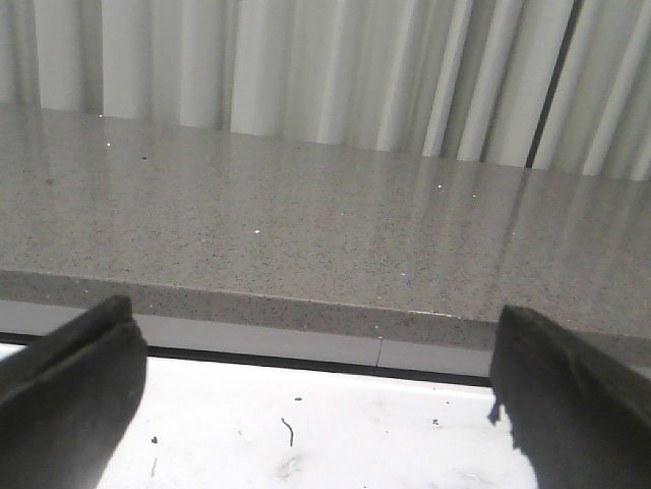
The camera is 12 in above the work surface.
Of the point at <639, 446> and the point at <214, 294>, the point at <214, 294> is lower.
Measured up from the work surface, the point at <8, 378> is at 10 in.
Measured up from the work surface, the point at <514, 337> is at 10 in.
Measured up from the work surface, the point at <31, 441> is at 9 in.
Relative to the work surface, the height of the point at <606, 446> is 10 in.
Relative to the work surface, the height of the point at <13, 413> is 10 in.
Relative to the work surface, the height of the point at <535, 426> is 9 in.
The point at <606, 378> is 10 in above the work surface.
